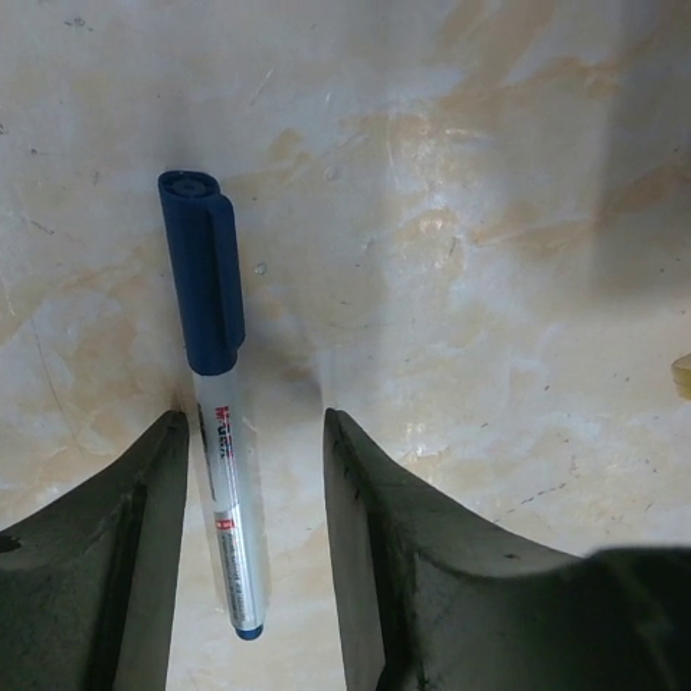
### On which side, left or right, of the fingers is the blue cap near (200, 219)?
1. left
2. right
1

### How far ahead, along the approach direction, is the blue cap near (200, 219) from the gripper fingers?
12 mm

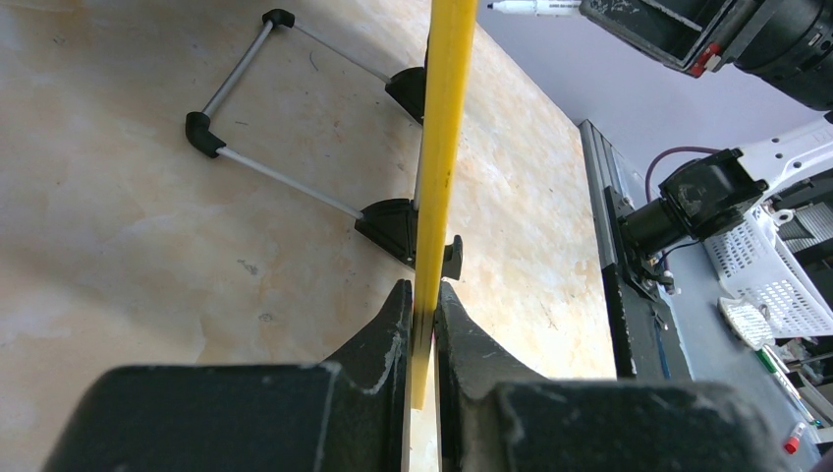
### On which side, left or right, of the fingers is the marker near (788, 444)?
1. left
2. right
2

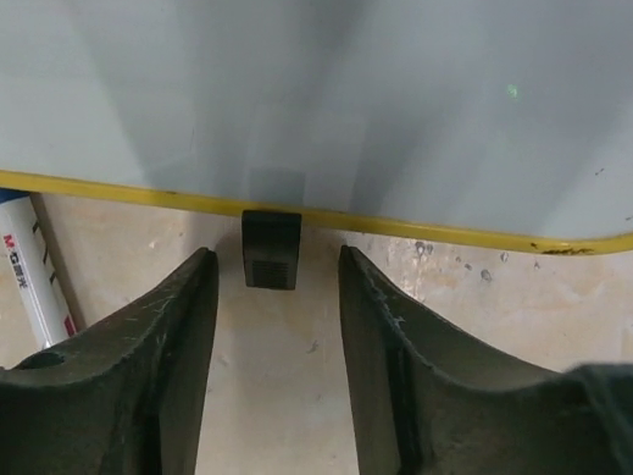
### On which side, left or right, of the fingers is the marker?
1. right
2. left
2

